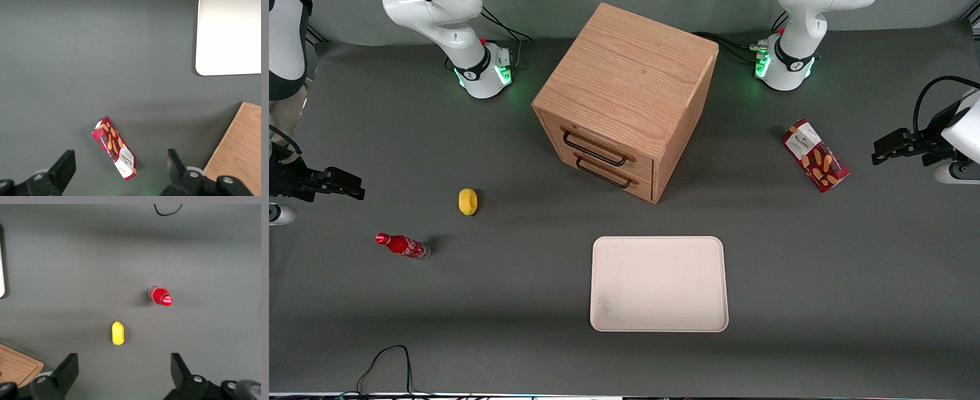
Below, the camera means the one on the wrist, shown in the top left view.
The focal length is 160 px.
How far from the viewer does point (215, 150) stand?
0.61 meters

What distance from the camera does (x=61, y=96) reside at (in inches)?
22.39

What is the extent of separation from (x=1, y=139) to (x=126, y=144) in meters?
0.48

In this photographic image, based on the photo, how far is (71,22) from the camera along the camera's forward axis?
51.3cm

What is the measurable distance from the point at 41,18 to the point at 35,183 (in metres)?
0.57

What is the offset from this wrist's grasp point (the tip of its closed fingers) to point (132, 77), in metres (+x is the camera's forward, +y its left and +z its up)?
(0.396, -0.016, 0.134)

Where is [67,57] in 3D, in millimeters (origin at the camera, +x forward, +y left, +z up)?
(538, 219, 145)

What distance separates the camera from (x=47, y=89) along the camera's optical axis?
22.08 inches

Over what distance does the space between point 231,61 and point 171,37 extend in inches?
9.13

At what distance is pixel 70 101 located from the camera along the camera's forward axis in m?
0.57

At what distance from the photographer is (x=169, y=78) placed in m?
0.56

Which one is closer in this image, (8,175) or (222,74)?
(222,74)

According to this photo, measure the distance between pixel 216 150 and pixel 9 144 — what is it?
79.9 centimetres

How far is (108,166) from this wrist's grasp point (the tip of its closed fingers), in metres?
0.53

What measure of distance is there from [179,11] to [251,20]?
247 millimetres

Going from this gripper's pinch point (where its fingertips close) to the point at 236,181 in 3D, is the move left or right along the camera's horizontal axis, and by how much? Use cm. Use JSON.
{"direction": "right", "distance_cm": 7.3}

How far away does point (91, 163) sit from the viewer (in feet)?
2.09

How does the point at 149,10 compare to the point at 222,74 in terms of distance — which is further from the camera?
the point at 222,74

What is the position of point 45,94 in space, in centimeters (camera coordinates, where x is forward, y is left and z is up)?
(56.5, 30.8, 2.2)

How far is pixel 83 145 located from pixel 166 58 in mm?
453

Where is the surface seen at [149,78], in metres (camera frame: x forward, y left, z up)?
(0.563, -0.065, 0.076)

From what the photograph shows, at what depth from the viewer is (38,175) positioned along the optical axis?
0.337 feet

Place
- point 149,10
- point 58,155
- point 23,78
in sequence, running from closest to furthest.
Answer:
point 149,10 < point 23,78 < point 58,155

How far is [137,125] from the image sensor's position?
602mm

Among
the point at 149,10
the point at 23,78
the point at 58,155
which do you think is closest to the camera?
the point at 149,10

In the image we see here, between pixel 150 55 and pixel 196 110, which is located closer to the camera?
pixel 150 55

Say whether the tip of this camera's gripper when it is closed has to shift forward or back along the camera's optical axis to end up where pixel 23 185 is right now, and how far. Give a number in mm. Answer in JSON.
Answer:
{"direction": "back", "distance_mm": 60}
